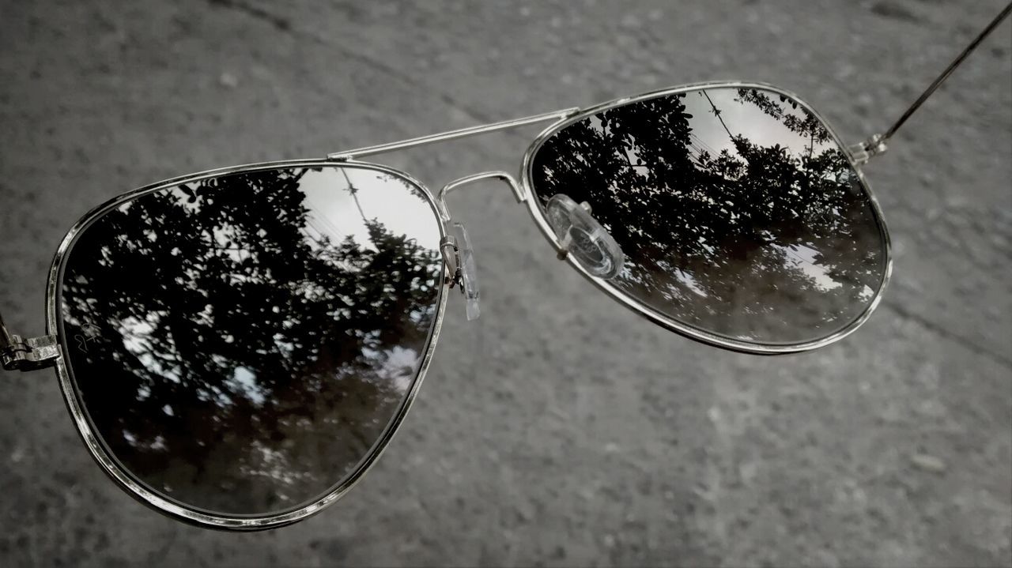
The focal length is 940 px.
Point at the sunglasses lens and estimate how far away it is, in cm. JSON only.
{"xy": [252, 332], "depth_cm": 14.3}
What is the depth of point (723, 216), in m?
0.156
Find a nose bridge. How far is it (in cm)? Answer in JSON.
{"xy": [474, 180], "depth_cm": 15.8}
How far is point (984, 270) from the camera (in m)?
0.201
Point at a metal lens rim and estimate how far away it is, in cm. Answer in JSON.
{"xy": [127, 475], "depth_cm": 13.2}
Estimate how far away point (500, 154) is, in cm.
20.3
